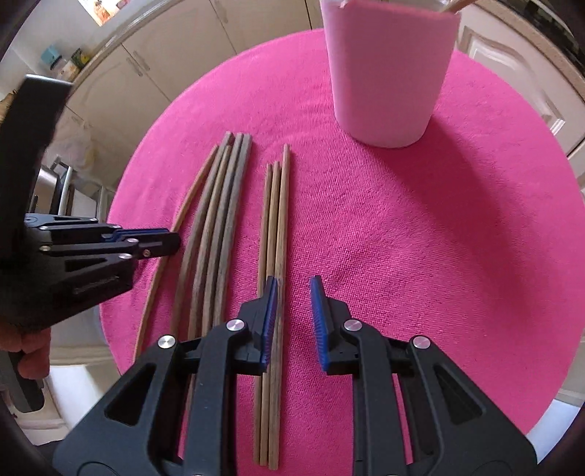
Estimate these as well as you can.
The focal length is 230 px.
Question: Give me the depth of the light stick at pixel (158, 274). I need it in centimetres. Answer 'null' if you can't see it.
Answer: 16.0

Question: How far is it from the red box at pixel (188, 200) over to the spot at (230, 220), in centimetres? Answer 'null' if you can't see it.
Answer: null

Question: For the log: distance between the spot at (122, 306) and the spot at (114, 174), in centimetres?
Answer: 146.6

